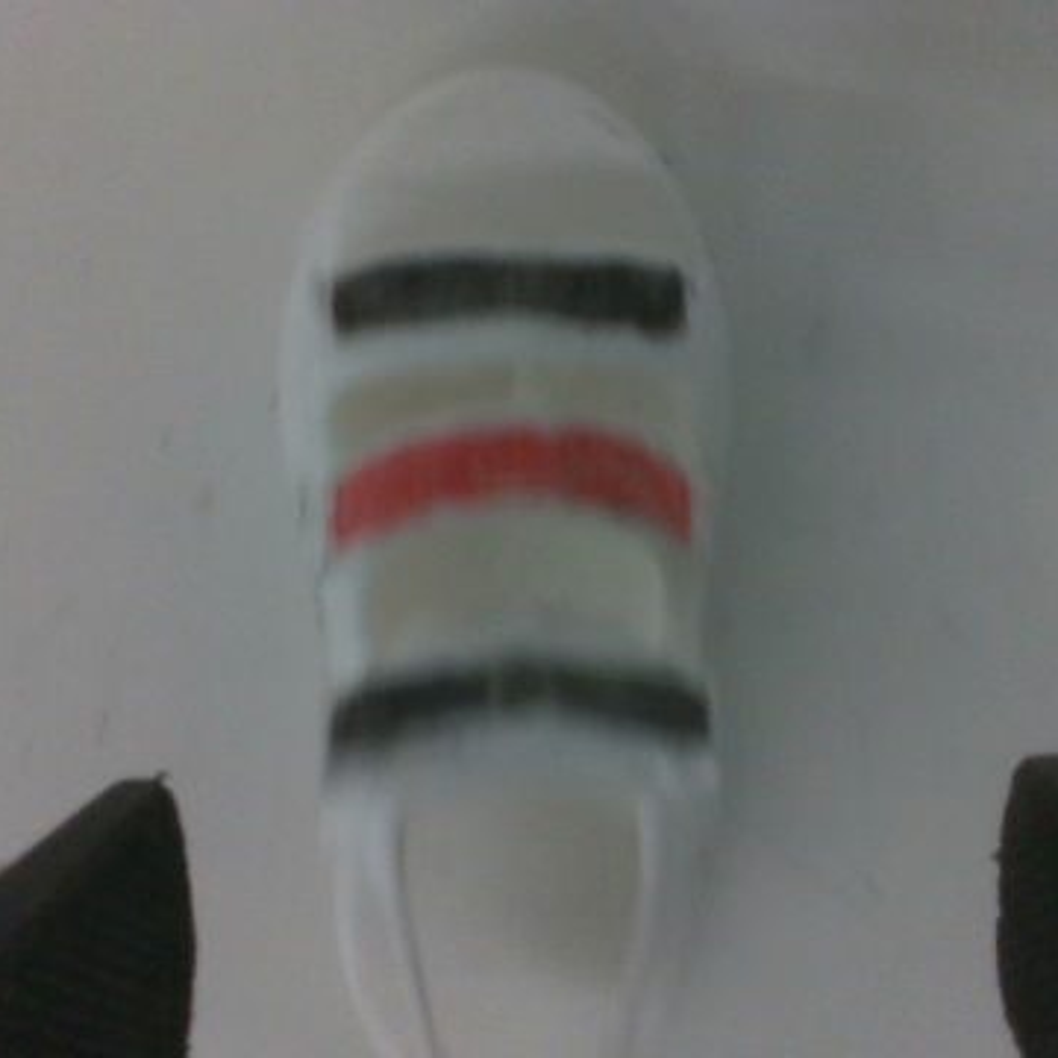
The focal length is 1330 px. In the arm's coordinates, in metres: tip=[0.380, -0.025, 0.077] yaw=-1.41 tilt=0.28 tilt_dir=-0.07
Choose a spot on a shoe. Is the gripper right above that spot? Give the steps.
Shoe: at (504, 530)
Where the gripper would land: (580, 766)
Gap right in the picture ≈ -0.007 m
Gap up in the picture ≈ 0.026 m
Picture right, in the arm's axes = (cos(yaw), sin(yaw)) = (cos(-1.41), sin(-1.41)) = (0.160, -0.987)
Picture up, in the arm's axes = (-sin(yaw), cos(yaw)) = (0.987, 0.160)
Move = gap right × picture right + gap up × picture up = -0.007 × (0.160, -0.987) + 0.026 × (0.987, 0.160) = (0.025, 0.011) m
New position = tip + move = (0.380, -0.025) + (0.025, 0.011) = (0.405, -0.014) m
Length of the move = √(0.025² + 0.011²) = 0.027 m
Lined up (within 0.02 m)? 0.027 ≥ 0.02, so no
